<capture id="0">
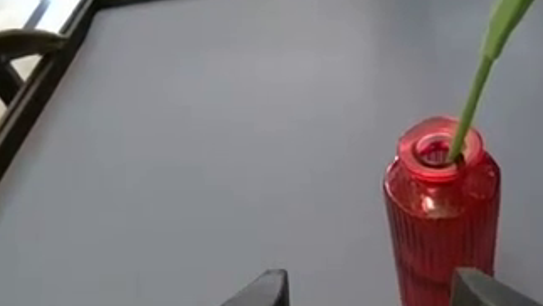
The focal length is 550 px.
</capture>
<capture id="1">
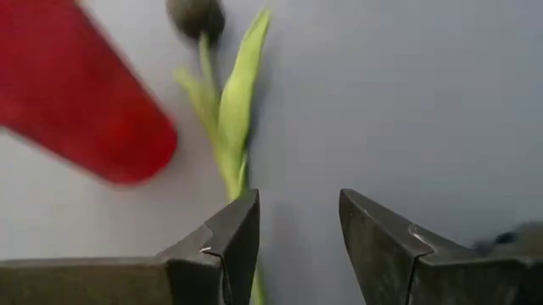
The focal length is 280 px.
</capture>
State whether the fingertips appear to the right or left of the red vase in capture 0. left
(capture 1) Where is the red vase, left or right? left
